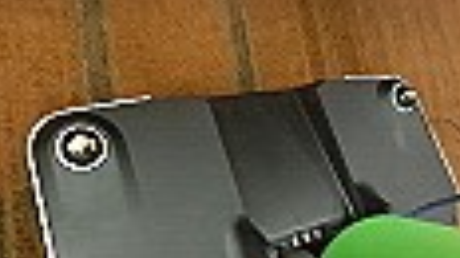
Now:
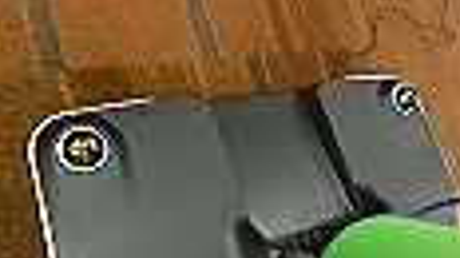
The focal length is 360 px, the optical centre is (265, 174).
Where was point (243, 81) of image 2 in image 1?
hidden
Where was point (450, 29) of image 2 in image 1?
out of view
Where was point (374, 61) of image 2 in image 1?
hidden
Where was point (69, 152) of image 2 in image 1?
moved
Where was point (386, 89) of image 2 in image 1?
on the gripper
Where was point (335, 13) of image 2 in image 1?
hidden
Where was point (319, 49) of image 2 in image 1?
hidden
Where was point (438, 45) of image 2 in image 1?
out of view
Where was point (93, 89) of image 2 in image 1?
hidden
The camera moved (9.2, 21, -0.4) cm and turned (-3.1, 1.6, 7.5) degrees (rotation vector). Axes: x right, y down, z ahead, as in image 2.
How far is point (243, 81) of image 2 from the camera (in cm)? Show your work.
In image 1: hidden, so can't triangulate
Depth by eye ≈ 86.7 cm
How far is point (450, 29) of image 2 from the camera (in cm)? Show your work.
In image 1: out of view, so can't triangulate
Depth by eye ≈ 128.2 cm
